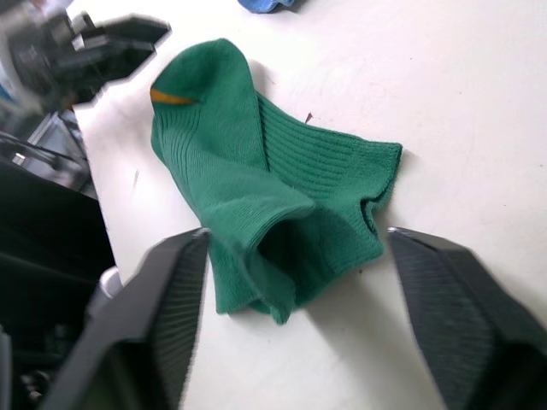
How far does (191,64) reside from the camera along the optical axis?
221 millimetres

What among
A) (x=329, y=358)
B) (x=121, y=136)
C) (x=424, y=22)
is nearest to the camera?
(x=329, y=358)

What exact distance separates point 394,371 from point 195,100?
0.654 feet

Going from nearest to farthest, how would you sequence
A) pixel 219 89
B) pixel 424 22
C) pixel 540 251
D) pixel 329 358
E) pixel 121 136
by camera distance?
pixel 540 251, pixel 329 358, pixel 424 22, pixel 219 89, pixel 121 136

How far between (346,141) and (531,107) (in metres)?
0.071

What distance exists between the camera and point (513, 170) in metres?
0.119

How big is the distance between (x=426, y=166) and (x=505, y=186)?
0.028 metres

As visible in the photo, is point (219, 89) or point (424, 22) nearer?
point (424, 22)

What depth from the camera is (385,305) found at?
4.91 inches

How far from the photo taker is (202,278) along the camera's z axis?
0.092 metres

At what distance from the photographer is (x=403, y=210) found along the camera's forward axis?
0.133 meters

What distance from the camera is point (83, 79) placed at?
0.234 m

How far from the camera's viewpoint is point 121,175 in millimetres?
270

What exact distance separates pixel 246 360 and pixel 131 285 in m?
0.098

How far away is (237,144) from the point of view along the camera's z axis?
7.76 inches

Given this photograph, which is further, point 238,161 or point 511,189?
point 238,161

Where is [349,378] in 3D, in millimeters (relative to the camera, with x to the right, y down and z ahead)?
(29, 64, 123)

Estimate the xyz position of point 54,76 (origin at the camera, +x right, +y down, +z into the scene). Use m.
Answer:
(-0.152, -0.090, 0.230)

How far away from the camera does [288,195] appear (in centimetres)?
14.5

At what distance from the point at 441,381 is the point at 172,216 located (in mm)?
176

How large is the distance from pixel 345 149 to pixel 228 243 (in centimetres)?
7.1

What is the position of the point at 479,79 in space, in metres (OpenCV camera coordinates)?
(0.087, -0.053, 0.137)
